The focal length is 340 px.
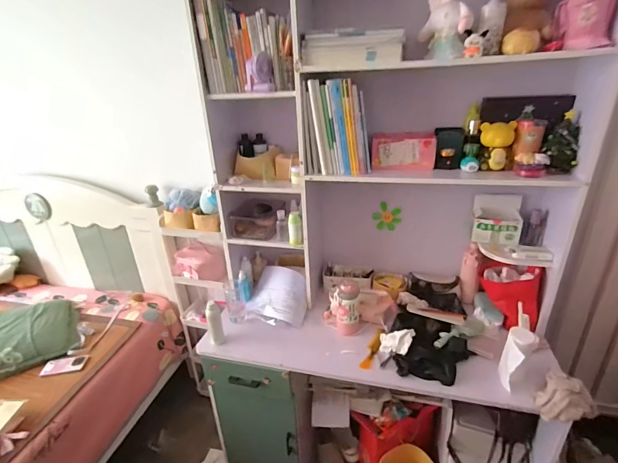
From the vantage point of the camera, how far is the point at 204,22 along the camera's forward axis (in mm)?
1002

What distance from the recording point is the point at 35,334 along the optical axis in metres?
1.39

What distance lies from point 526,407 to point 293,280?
32.26 inches

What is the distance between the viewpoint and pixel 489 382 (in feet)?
3.20

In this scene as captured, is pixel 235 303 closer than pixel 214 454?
Yes

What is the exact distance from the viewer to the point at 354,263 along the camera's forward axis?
1413 mm

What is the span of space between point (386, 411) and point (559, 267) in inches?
30.37

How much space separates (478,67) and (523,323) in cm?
79.3

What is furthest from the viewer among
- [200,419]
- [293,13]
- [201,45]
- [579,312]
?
[200,419]

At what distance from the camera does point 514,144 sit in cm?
102.7

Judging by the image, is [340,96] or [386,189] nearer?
[340,96]

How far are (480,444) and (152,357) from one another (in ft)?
4.48

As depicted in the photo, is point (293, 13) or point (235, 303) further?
point (235, 303)

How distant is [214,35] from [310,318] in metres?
1.02

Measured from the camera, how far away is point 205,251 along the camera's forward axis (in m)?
1.46

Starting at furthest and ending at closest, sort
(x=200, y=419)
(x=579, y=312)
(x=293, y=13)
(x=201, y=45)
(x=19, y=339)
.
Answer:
1. (x=200, y=419)
2. (x=19, y=339)
3. (x=579, y=312)
4. (x=201, y=45)
5. (x=293, y=13)

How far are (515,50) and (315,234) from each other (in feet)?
2.86

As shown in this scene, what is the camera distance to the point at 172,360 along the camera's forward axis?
5.282ft

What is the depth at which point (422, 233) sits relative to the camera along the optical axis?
1.30 m

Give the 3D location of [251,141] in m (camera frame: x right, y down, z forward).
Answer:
(-0.224, -0.350, 1.301)

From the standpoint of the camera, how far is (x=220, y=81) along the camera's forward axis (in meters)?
1.08

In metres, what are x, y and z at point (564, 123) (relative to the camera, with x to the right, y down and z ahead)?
(0.740, -0.312, 0.971)

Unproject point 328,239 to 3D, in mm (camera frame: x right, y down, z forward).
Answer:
(82, 32, 1395)
